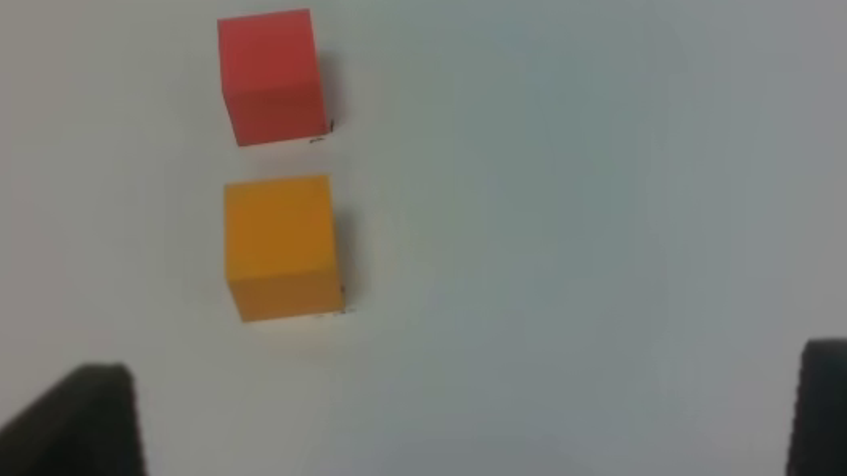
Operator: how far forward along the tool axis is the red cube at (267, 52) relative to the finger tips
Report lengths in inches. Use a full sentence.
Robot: Moving straight along its axis, the tool tip reaches the level of the red cube at (267, 52) after 11.4 inches.
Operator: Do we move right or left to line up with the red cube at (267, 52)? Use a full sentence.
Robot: In the photo, the red cube at (267, 52) is found to the left of the gripper.
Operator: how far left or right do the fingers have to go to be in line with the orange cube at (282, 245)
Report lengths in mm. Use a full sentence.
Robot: To be in line with the orange cube at (282, 245), the fingertips should slide 54 millimeters left.
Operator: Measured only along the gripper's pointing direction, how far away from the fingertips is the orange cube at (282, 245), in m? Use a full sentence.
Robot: Depth-wise, along the approach, the orange cube at (282, 245) lies in front of the fingers by 0.216 meters.
